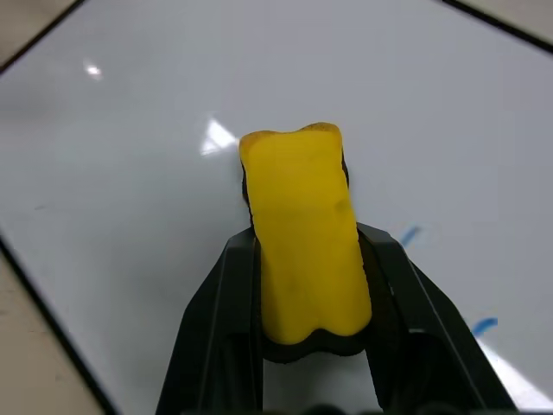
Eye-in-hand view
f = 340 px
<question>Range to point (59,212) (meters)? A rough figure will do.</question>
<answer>0.15 meters, roughly.</answer>
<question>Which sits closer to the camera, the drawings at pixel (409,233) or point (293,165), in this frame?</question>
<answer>Point (293,165) is closer.</answer>
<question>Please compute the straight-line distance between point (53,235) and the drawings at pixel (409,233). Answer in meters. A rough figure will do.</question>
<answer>I'd say 0.15 meters.</answer>
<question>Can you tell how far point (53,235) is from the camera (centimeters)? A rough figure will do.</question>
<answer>It's 15 centimeters away.</answer>
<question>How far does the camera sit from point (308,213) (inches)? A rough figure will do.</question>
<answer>4 inches, roughly.</answer>
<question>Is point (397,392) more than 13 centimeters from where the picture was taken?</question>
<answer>no</answer>
